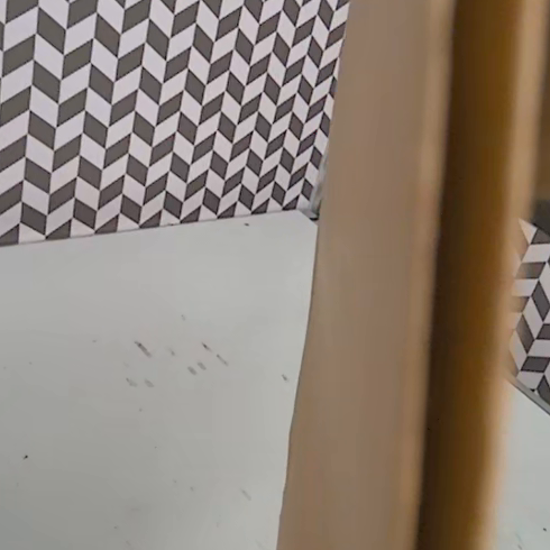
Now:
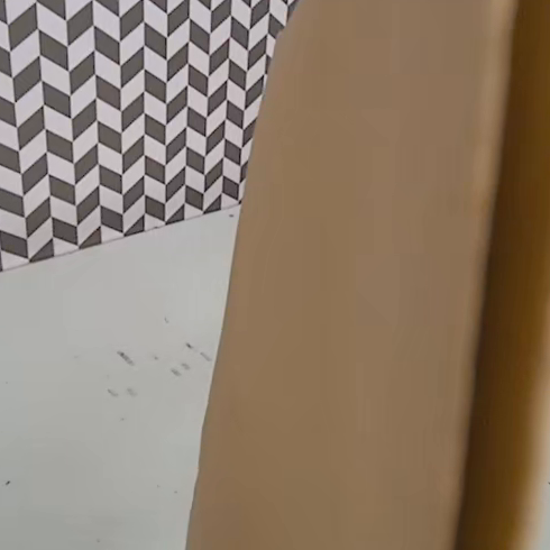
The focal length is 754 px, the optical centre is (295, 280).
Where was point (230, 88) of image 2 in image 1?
[263, 100]
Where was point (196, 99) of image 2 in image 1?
[230, 105]
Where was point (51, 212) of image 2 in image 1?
[74, 193]
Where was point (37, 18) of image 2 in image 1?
[98, 1]
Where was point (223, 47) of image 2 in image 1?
[264, 60]
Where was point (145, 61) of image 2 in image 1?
[190, 60]
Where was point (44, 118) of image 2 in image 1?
[86, 99]
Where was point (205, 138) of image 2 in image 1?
[232, 144]
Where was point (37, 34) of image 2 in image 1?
[95, 17]
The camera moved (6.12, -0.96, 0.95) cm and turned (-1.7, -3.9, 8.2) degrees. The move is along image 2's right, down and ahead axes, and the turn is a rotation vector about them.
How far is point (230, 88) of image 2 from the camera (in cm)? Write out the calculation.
Same point in image 1: (263, 100)
Lens distortion: small, but non-square pixels can throw off triangulation
Depth by eye ≈ 78.5 cm
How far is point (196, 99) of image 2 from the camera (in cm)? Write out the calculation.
Same point in image 1: (230, 105)
Lens distortion: small, but non-square pixels can throw off triangulation
Depth by eye ≈ 76.5 cm
